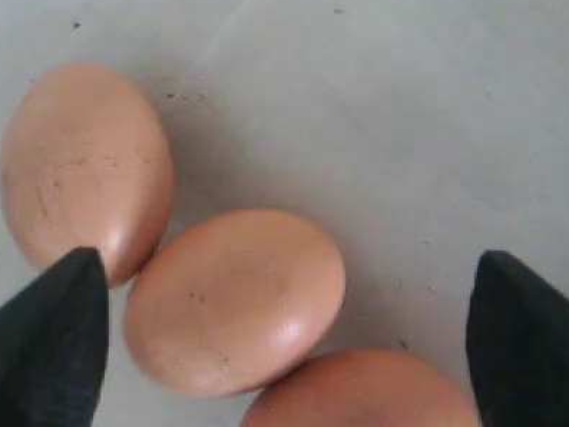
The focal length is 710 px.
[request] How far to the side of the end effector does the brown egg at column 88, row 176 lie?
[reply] Probably 0.046 m to the left.
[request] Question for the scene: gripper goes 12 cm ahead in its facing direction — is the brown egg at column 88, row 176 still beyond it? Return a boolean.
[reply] false
